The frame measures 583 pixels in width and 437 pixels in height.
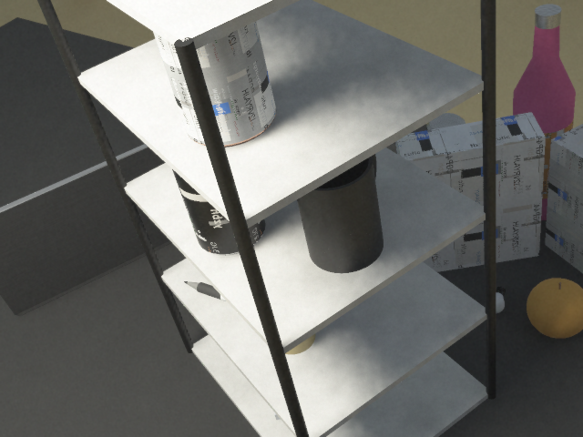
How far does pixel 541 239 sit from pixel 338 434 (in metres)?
0.40

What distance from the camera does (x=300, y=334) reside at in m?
0.59

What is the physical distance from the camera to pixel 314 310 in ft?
2.00

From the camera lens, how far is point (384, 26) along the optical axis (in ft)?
9.47

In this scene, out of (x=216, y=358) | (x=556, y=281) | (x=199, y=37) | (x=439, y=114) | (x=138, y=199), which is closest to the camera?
(x=199, y=37)

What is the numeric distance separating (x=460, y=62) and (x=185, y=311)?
1.85m

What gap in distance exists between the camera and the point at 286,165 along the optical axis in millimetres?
538

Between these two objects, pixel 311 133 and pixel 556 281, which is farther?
pixel 556 281

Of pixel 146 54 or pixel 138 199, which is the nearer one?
pixel 146 54

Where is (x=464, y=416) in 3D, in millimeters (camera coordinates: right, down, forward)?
(194, 222, 830)

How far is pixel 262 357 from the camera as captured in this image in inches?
29.93

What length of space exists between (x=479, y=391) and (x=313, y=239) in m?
0.34

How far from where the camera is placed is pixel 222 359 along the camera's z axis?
3.103 feet

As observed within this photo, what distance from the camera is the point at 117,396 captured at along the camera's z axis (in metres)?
0.94

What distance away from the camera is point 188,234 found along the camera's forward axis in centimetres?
71.5

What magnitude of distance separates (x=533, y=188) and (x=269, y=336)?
488 mm

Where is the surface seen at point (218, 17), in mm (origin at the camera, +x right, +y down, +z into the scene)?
(-42, -115, 425)
